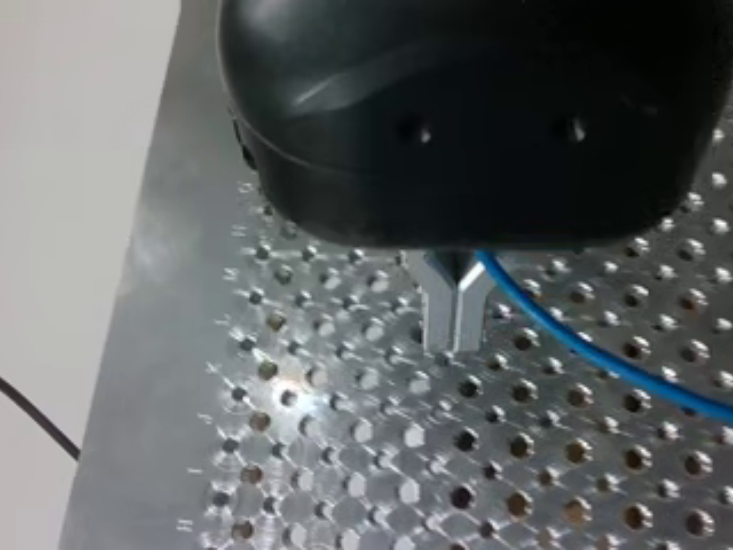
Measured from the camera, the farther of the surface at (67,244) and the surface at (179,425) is the surface at (67,244).
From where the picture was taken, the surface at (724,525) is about 232 millimeters away.
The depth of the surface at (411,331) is 277 millimeters.
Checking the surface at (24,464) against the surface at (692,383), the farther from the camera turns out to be the surface at (24,464).
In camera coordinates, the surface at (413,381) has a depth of 272 millimeters.
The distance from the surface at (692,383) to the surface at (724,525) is 50 millimeters.
